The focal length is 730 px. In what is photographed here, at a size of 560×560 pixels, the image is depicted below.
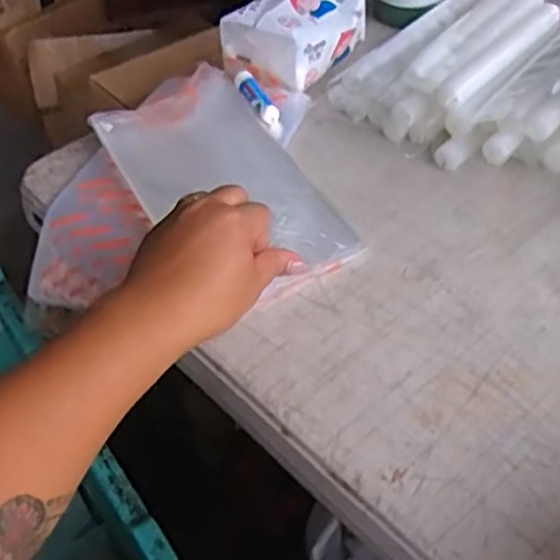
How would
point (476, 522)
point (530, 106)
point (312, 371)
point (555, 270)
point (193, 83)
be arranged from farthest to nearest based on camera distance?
point (193, 83)
point (530, 106)
point (555, 270)
point (312, 371)
point (476, 522)

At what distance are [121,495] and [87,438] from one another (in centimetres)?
23.3

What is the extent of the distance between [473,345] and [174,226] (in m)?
0.204

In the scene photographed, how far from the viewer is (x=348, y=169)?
0.609 meters

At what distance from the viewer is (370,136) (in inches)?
25.20

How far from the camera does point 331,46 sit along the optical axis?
2.251 feet

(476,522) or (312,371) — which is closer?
(476,522)

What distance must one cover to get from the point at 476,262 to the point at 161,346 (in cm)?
24.6

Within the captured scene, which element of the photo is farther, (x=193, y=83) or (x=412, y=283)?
(x=193, y=83)

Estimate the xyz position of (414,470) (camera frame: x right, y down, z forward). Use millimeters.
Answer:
(76, 108, 414)

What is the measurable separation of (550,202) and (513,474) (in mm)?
244

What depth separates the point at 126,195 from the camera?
1.936 ft

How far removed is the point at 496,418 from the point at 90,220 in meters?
0.346

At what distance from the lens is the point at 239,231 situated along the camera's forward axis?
418mm

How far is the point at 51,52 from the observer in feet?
4.837

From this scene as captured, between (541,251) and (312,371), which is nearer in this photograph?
(312,371)

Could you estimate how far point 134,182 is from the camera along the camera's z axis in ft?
1.960

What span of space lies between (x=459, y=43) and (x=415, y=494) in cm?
41.4

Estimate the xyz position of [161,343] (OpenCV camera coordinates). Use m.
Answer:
(-0.064, 0.034, 0.395)

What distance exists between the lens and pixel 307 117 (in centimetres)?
66.3

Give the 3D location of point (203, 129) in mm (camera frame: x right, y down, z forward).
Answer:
(-67, -132, 642)

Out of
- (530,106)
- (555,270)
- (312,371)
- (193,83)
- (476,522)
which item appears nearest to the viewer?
(476,522)

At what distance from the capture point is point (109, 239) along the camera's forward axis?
569 millimetres
